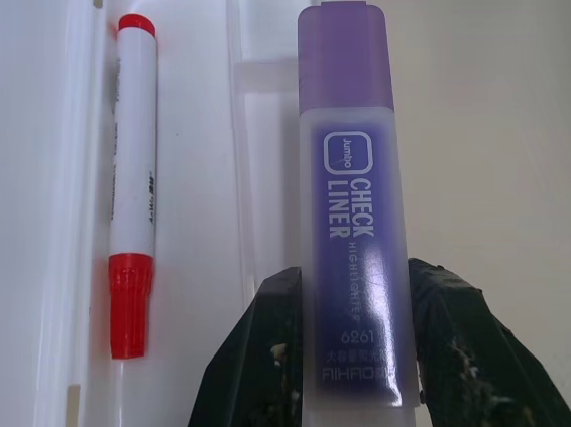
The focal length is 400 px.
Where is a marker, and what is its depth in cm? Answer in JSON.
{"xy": [133, 202], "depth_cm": 14.0}
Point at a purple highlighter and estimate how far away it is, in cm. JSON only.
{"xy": [353, 202], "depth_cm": 9.3}
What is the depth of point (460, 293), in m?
0.075
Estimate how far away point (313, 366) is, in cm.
8.1
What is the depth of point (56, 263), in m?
0.133
